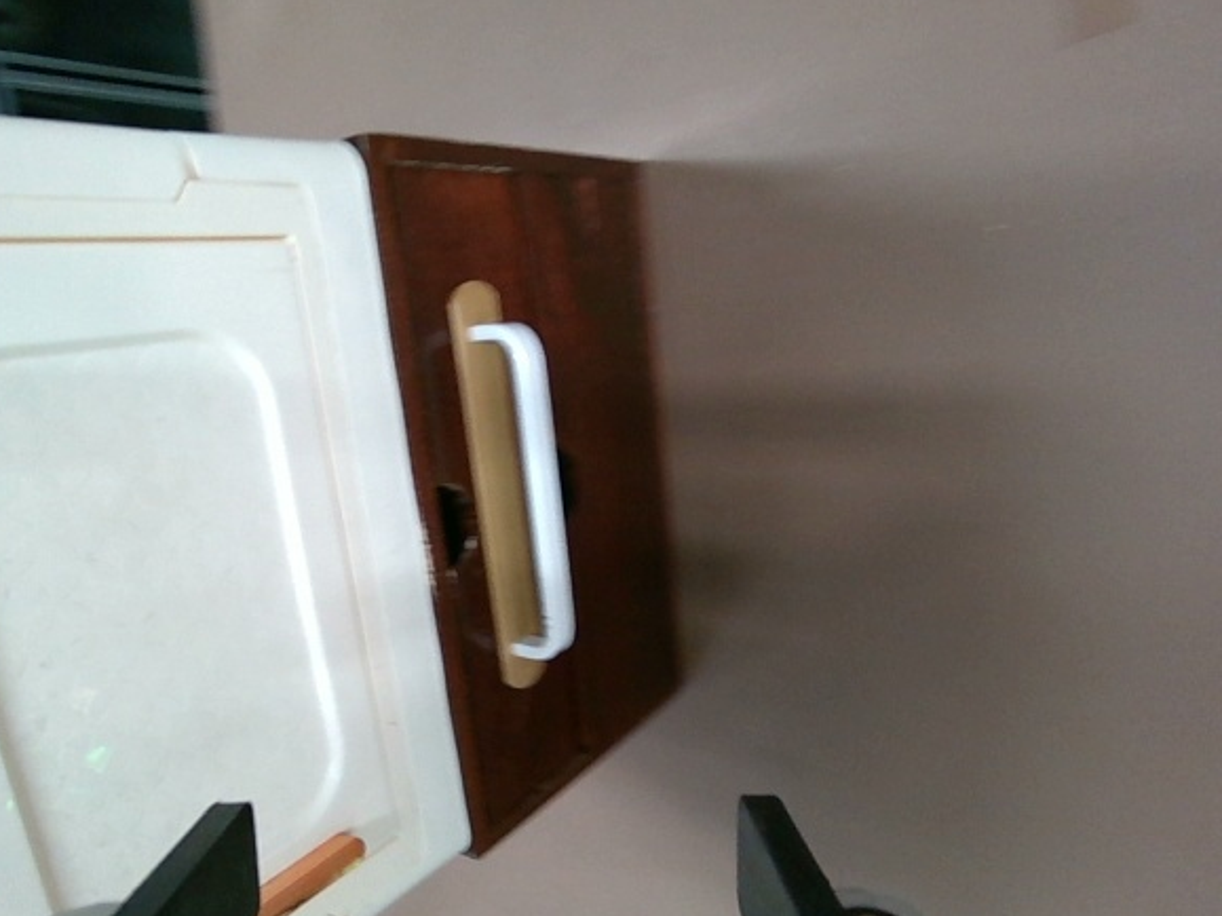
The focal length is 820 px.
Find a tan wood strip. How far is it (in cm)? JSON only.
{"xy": [488, 488], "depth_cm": 40.7}
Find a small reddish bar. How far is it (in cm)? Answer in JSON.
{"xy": [302, 876], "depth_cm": 33.8}
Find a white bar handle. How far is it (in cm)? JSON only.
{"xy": [537, 488], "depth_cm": 39.5}
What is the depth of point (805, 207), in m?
0.43
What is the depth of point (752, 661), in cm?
52.8
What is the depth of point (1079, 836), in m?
0.43
